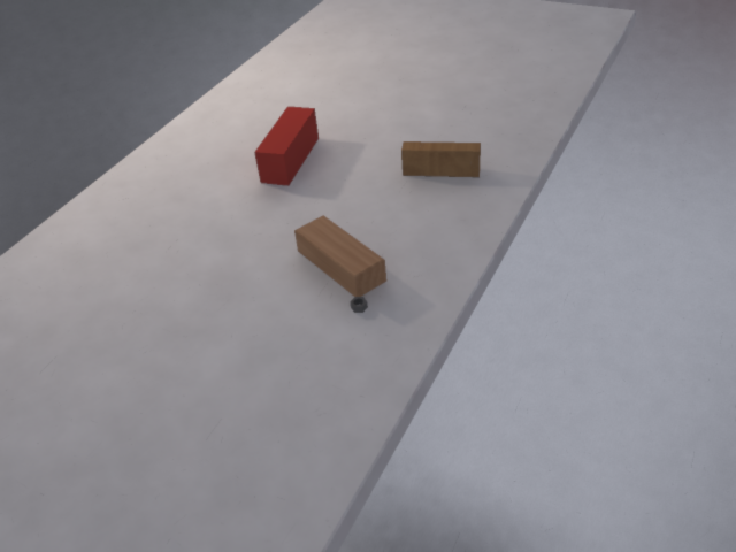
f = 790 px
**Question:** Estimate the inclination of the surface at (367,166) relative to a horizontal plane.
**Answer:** 0 deg

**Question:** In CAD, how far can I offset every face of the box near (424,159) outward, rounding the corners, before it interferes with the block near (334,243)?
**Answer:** 5.9 inches

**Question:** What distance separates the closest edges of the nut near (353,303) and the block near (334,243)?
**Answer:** 0.2 inches

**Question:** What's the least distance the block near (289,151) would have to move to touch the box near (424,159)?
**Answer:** 5.4 inches

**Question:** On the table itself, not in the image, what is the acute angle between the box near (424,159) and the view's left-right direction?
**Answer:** 9 deg

